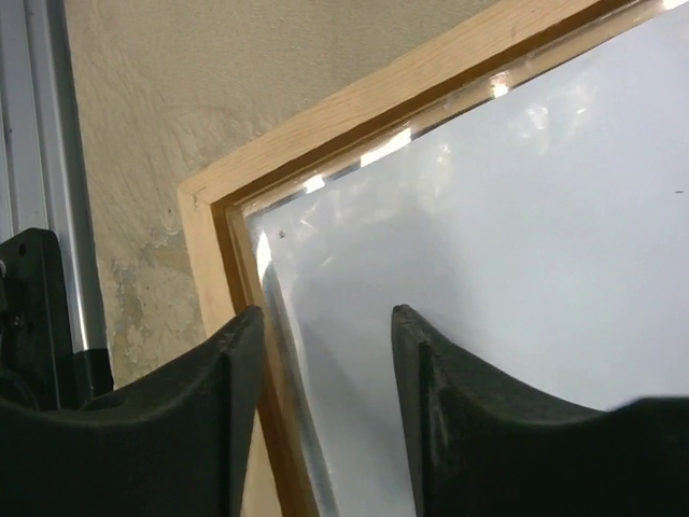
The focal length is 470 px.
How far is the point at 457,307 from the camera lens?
146 millimetres

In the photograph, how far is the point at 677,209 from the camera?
0.13 m

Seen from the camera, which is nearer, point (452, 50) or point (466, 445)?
point (466, 445)

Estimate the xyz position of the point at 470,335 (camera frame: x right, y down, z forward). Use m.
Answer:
(0.039, 0.024, 0.144)

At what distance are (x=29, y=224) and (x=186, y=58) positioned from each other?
0.13 meters

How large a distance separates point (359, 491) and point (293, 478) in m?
0.02

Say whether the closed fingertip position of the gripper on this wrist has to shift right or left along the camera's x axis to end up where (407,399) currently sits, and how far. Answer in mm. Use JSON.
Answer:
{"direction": "right", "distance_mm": 22}

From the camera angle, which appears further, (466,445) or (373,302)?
(373,302)

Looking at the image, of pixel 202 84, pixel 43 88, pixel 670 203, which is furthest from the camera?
pixel 43 88

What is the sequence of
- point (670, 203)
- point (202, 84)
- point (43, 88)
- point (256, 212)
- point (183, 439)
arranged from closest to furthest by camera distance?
1. point (183, 439)
2. point (670, 203)
3. point (256, 212)
4. point (202, 84)
5. point (43, 88)

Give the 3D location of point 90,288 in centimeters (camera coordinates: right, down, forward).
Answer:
(-12.5, 1.5, 22.5)

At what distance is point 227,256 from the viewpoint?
0.557ft

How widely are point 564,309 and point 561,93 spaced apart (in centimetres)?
6.5

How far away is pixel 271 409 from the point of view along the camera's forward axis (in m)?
0.16

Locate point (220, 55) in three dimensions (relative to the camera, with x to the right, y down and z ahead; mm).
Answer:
(-55, -89, 204)

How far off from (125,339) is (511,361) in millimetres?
167

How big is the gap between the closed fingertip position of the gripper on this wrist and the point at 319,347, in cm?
2.1

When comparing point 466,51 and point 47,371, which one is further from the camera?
point 47,371

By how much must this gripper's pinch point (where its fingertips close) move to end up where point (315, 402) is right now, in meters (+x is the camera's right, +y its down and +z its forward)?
(-0.005, 0.033, 0.014)

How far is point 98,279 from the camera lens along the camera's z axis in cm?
22.8

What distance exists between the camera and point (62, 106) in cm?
24.8

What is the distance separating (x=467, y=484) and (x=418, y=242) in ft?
0.31

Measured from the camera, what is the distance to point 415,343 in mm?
111

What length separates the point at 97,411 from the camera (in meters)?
0.07

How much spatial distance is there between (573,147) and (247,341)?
4.28 inches

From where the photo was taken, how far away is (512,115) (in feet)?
0.48

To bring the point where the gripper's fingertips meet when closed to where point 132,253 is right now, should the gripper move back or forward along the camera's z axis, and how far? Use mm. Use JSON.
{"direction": "forward", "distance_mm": 66}
